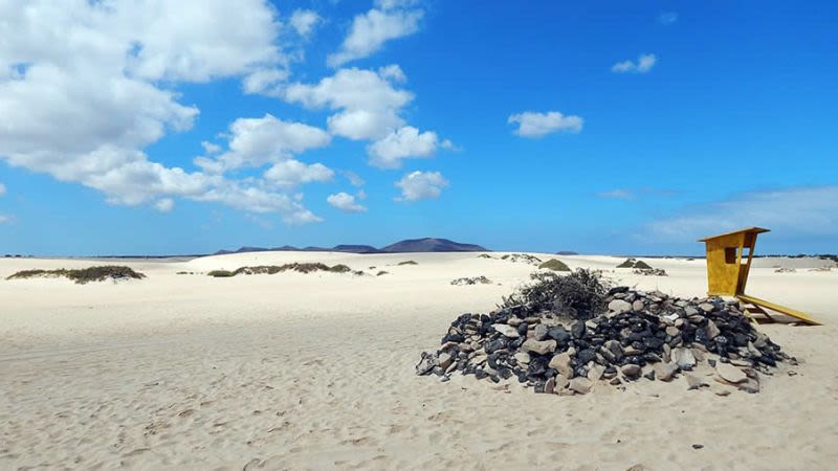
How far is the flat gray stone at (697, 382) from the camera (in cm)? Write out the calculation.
Opposite edges: (682, 374), (708, 385)
Physical size ~ 41.9 cm
Size in the image = sqrt((708 - 682)**2 + (385 - 374)**2) = 28 px
Focal length ~ 510 px
Distance from the camera = focal length * physical size / size in the image = 510 * 41.9 / 28 = 763.2 cm
